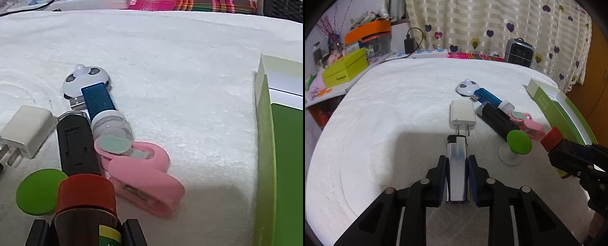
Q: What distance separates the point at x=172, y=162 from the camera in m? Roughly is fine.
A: 0.20 m
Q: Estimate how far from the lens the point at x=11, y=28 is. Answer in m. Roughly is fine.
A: 0.42 m
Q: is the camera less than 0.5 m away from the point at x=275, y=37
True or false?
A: true
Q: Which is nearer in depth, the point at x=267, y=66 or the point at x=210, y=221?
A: the point at x=210, y=221
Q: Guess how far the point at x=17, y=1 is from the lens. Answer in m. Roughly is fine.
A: 0.68 m
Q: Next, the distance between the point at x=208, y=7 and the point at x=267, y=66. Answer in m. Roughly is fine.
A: 0.29 m
